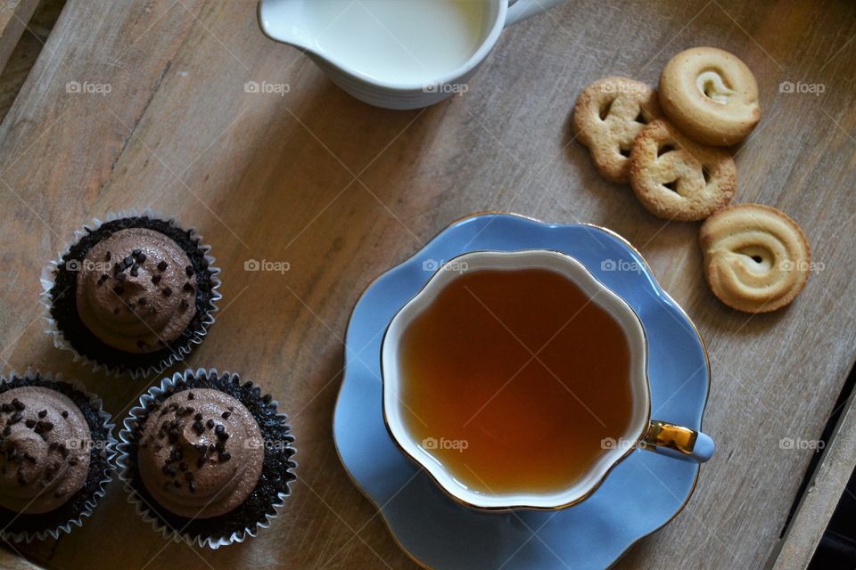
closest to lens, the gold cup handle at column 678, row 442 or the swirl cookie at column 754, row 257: The gold cup handle
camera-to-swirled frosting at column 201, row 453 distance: 0.432 meters
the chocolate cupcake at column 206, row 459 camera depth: 0.434 meters
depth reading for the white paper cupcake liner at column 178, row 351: 0.466 meters
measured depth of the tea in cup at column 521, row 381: 0.439 meters
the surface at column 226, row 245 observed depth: 0.485 meters
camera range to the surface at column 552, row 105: 0.496 meters
